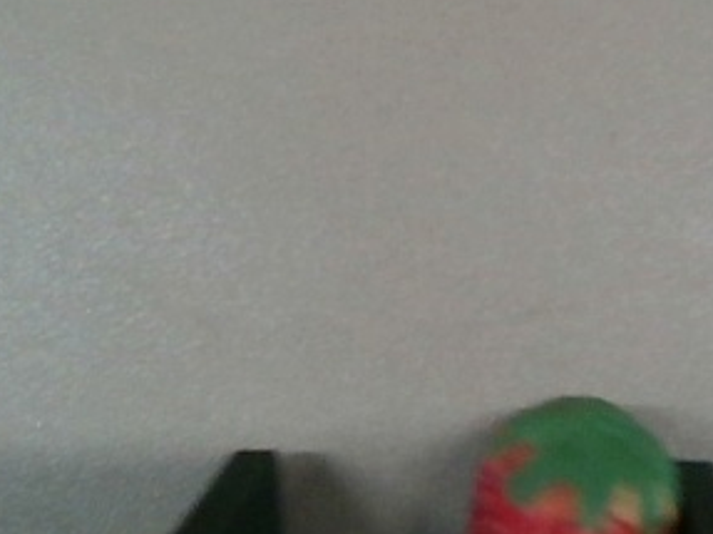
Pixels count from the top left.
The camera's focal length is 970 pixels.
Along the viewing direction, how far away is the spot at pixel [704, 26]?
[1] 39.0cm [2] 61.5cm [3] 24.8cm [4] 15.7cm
4
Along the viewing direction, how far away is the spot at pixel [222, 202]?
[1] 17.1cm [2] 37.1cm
1
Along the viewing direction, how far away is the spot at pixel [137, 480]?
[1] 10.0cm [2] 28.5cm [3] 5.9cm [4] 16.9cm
4
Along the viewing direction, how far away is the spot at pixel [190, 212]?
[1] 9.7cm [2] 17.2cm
2
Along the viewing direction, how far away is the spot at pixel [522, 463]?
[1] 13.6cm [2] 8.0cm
1
